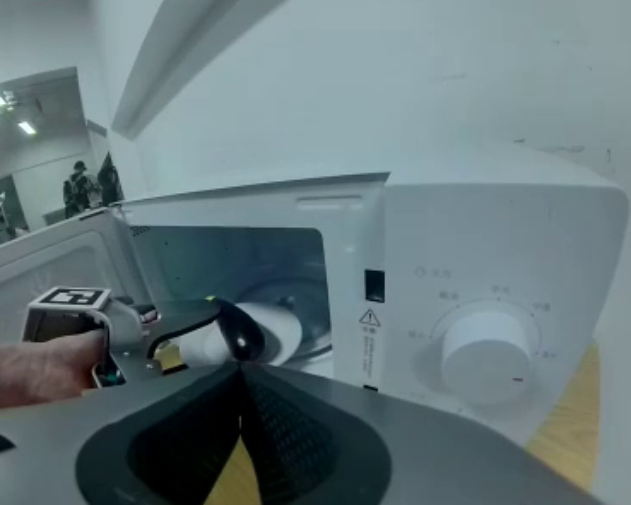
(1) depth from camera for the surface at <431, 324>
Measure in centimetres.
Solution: 12cm
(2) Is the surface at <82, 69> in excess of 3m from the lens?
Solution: no
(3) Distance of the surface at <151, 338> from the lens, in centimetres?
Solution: 19cm
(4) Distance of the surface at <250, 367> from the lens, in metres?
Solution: 0.10m
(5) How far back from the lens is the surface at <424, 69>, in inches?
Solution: 14in
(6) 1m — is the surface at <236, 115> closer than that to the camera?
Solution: yes
